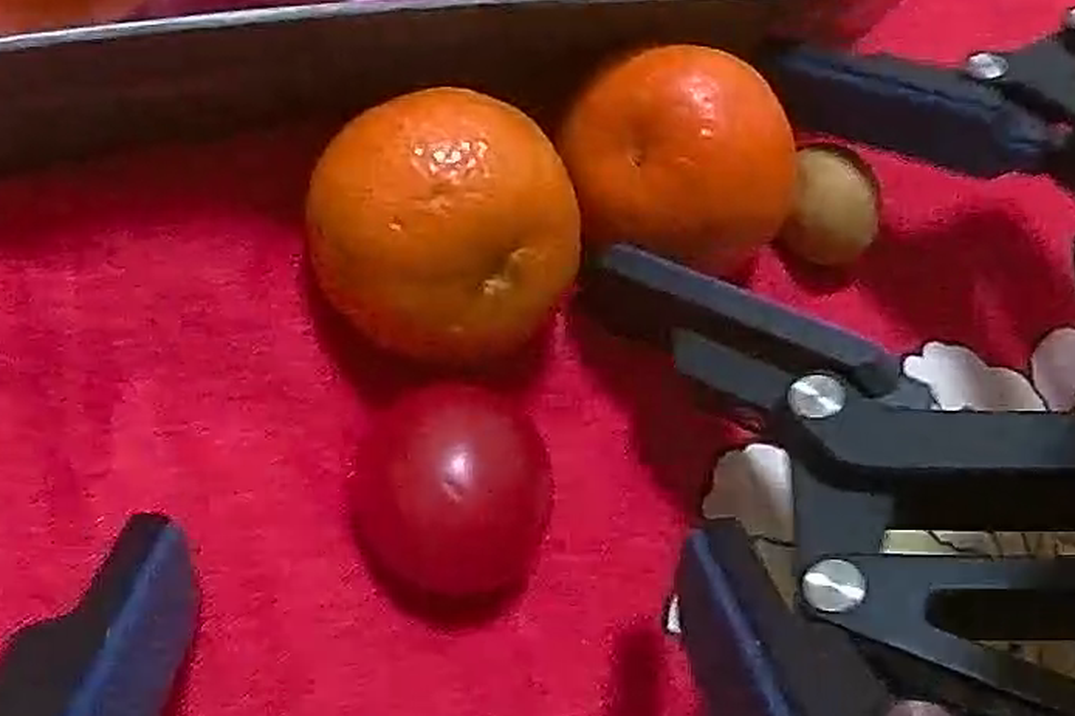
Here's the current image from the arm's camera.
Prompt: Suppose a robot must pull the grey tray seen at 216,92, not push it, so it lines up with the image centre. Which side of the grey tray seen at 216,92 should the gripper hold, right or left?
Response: right

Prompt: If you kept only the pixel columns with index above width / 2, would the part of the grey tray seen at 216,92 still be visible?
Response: no

